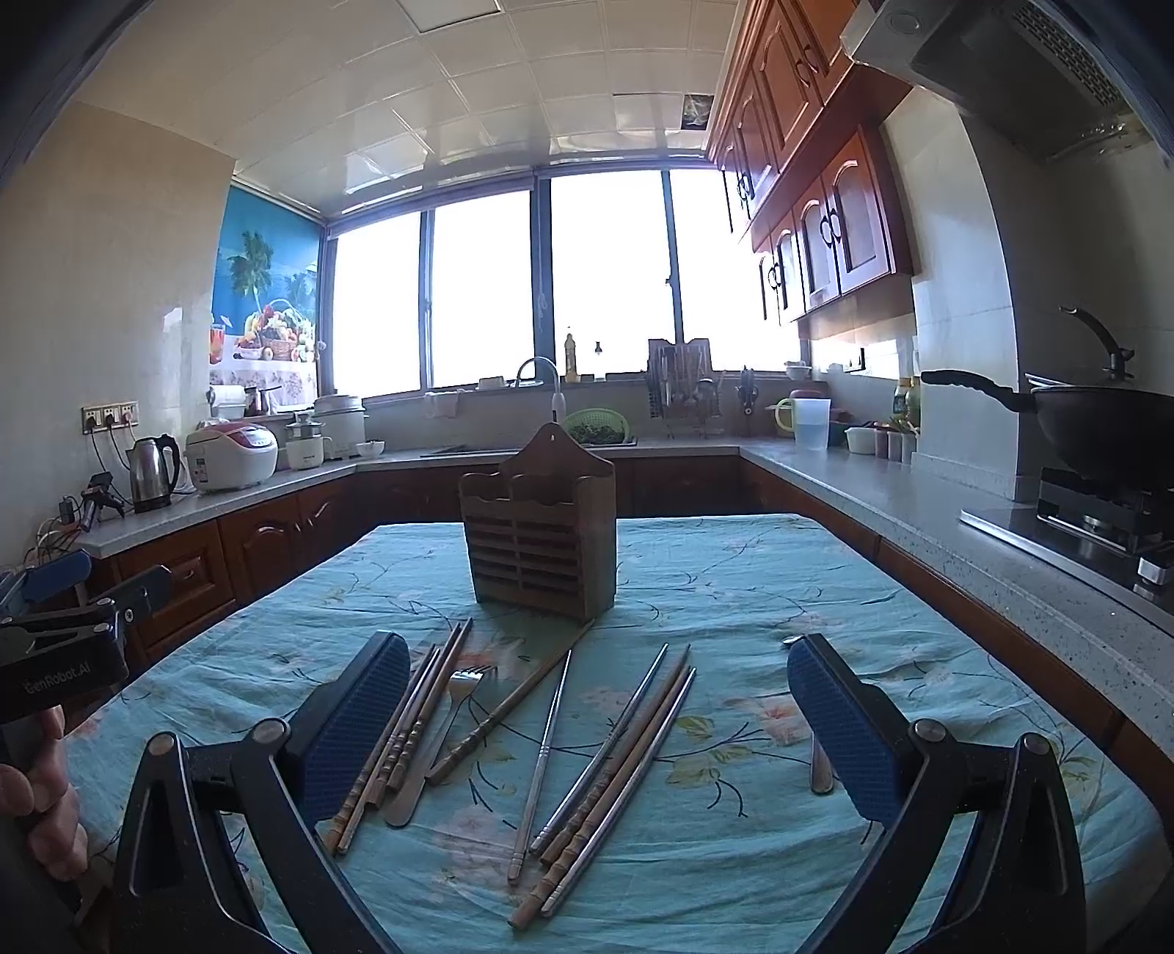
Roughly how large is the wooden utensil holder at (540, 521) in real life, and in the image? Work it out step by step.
Physical size ≈ 18.3 cm
Opposite edges: (536, 434), (540, 609)
Size in the image = √((540 - 536)² + (609 - 434)²) = 175 px
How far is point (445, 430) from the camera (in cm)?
208.6
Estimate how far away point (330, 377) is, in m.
2.240
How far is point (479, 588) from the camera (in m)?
0.475
